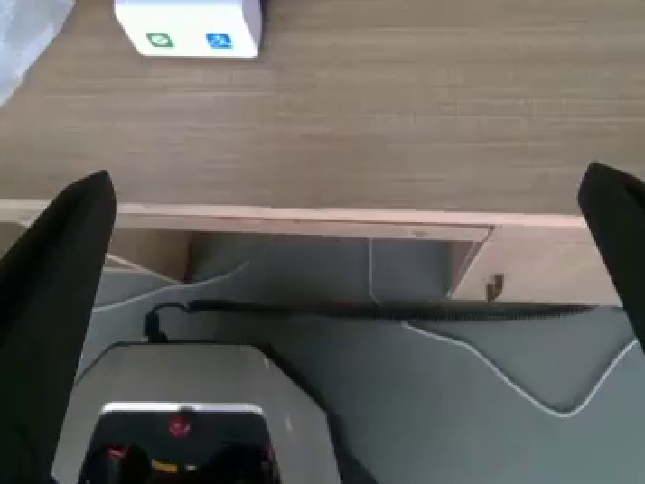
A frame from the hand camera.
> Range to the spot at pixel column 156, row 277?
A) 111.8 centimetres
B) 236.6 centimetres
A) 111.8 centimetres
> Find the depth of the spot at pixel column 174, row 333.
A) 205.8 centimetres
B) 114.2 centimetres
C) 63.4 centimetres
B) 114.2 centimetres
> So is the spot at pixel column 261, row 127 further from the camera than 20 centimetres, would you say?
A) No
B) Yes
B) Yes
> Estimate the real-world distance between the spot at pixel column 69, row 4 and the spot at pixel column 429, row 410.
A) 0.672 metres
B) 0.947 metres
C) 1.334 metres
B) 0.947 metres
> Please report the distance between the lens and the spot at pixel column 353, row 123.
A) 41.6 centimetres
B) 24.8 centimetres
A) 41.6 centimetres
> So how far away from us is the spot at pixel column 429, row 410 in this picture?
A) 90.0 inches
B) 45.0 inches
B) 45.0 inches
